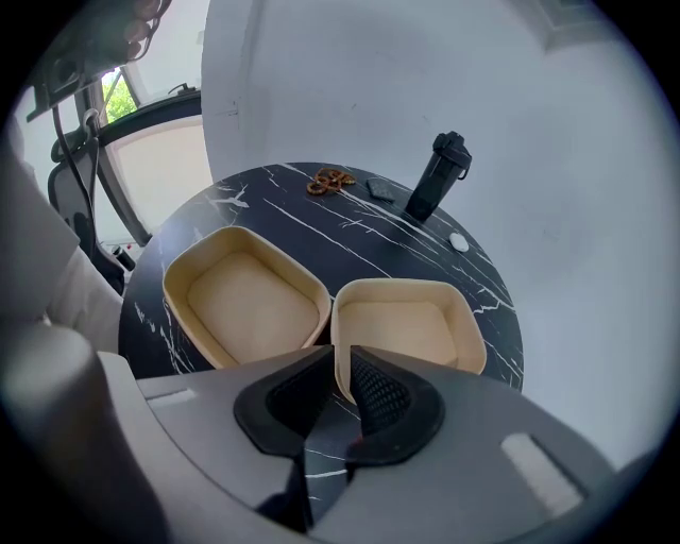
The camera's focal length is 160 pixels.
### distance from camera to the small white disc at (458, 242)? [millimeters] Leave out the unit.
346

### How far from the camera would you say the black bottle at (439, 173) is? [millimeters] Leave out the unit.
294

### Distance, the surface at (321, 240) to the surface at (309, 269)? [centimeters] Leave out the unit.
6.2

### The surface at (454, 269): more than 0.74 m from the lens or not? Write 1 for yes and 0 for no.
0

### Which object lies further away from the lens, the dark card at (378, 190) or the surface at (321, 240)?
dark card at (378, 190)

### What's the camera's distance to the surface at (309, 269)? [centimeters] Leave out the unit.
22.0

